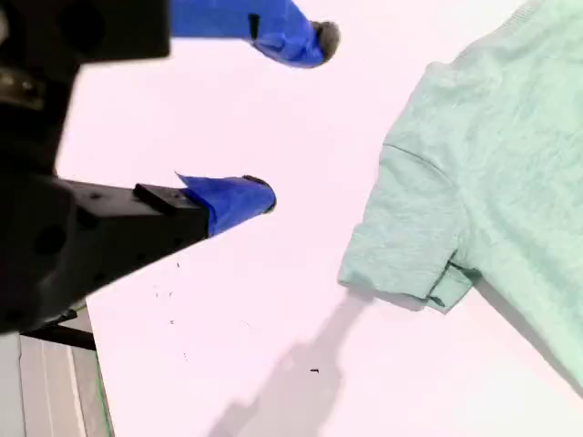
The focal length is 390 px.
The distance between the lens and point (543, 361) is 15.1 cm.
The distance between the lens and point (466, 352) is 16.6 cm.
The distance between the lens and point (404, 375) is 17.7 cm.
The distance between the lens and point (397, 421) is 17.3 cm.
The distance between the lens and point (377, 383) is 18.3 cm.
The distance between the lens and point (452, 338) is 17.1 cm.
